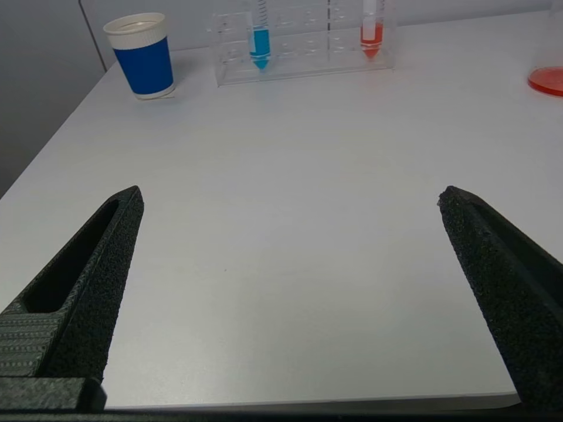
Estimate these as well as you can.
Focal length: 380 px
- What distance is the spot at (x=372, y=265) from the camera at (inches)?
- Maybe 10.6 inches.
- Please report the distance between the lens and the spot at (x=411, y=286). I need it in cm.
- Approximately 25.3 centimetres.
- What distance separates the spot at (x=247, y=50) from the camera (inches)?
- 19.9 inches from the camera.
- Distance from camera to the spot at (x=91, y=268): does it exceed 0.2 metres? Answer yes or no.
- No
